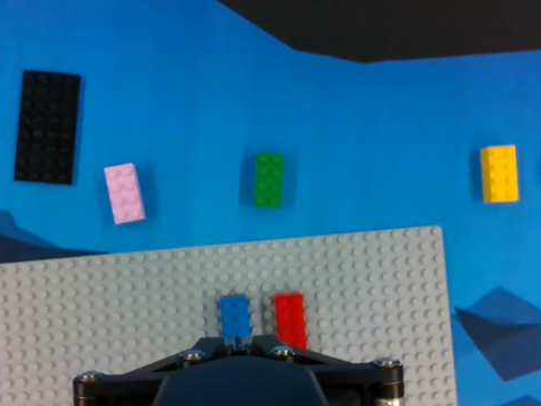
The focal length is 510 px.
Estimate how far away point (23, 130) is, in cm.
28.6
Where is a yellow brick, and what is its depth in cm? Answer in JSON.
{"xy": [498, 157], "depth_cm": 29.3}
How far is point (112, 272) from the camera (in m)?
0.288
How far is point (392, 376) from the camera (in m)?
0.135
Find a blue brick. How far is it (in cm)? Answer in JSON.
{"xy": [232, 303], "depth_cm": 28.3}
